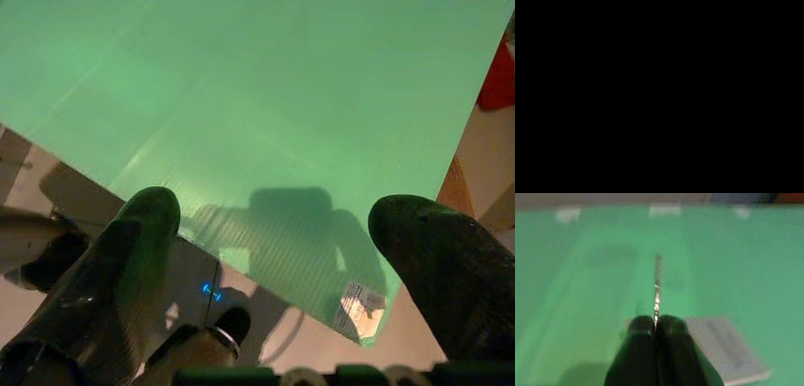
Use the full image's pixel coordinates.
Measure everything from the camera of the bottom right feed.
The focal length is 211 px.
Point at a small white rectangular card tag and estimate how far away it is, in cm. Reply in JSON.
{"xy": [728, 351], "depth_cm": 14.8}
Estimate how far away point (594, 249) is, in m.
0.241
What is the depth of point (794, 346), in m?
0.153
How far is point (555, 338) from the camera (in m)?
0.161
